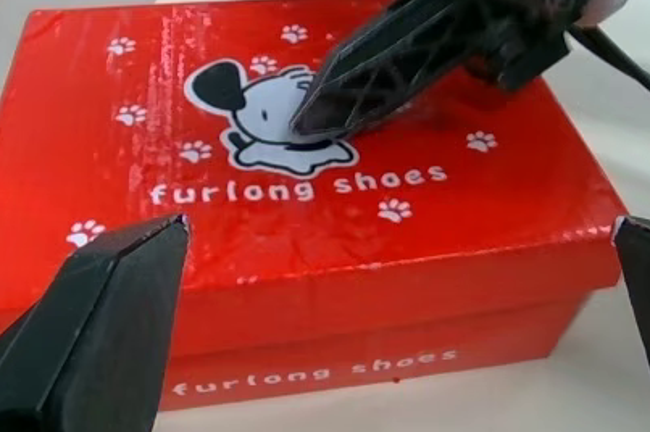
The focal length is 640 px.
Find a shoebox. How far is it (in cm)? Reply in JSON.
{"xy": [436, 244], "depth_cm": 18.3}
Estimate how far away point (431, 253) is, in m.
0.18
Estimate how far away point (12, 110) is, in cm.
21.5
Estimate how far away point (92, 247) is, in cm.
8.1
